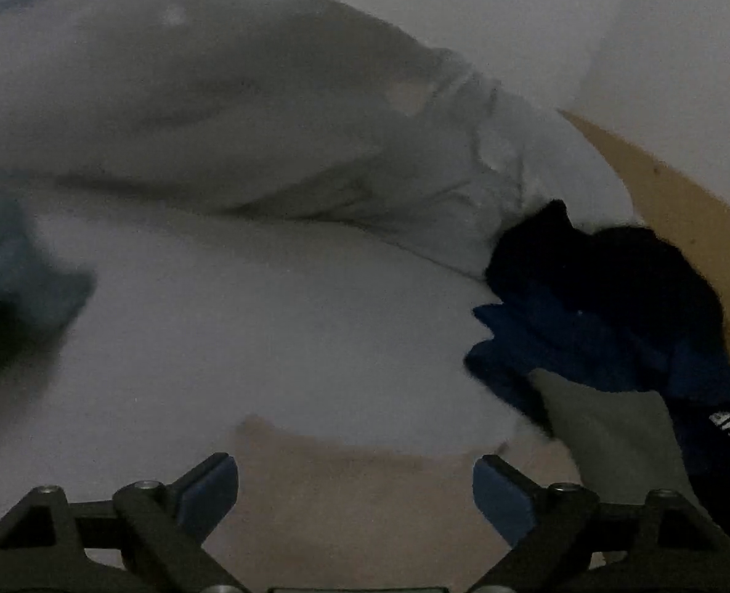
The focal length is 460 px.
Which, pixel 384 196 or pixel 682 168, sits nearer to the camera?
pixel 384 196

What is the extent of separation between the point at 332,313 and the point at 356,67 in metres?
0.36

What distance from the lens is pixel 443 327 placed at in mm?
510

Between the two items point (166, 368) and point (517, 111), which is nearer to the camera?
point (166, 368)

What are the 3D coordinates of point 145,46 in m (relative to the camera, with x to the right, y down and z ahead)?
(-0.236, -0.284, 0.413)

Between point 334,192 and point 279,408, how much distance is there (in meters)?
0.37

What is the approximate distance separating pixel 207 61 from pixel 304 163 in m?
0.17

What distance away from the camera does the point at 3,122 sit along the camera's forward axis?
0.35 meters

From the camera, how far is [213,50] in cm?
45.7

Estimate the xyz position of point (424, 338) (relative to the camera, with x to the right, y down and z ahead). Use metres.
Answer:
(0.060, 0.042, 0.468)

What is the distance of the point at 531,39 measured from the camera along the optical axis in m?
1.16

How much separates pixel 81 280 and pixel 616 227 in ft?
2.52

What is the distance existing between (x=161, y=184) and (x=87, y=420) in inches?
12.72

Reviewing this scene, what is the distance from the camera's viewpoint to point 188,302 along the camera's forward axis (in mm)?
349

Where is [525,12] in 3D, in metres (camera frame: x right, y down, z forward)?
(0.462, -0.845, 1.102)

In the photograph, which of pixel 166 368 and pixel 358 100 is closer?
pixel 166 368

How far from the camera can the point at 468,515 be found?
28.0cm

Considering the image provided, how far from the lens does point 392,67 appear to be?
2.015 feet

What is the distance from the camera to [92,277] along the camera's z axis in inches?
12.52

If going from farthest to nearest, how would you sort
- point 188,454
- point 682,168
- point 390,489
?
point 682,168 → point 390,489 → point 188,454

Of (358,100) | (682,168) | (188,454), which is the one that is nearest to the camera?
(188,454)

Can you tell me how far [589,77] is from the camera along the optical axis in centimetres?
124.9

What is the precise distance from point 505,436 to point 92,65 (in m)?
0.56
